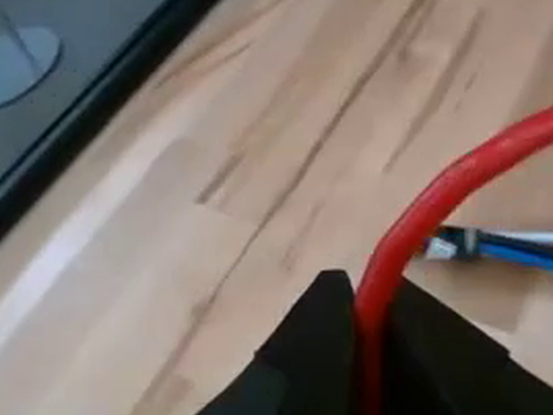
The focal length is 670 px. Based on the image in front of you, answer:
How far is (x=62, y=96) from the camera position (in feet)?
6.497

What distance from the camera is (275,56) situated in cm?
42.5

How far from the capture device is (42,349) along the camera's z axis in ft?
1.068

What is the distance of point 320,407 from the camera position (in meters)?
0.063

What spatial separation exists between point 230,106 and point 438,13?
142 mm

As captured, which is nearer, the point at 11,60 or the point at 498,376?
the point at 498,376

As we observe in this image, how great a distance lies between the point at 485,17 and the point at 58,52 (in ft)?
6.500

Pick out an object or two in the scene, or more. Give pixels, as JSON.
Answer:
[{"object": "red cord", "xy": [368, 294]}]

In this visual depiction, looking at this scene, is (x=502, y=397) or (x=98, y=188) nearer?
(x=502, y=397)

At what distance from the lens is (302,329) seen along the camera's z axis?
8.2cm

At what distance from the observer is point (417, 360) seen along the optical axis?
2.86 inches

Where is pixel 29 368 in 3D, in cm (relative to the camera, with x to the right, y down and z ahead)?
(-11.7, 7.6, 32.0)

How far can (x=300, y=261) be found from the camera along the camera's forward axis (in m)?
0.318

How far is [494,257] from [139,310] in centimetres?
16.6

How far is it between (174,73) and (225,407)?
1.308ft

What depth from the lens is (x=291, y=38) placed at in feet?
1.421

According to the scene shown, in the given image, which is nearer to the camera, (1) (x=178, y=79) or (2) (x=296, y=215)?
(2) (x=296, y=215)

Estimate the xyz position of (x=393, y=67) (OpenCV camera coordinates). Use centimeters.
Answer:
(6.8, -8.2, 38.9)
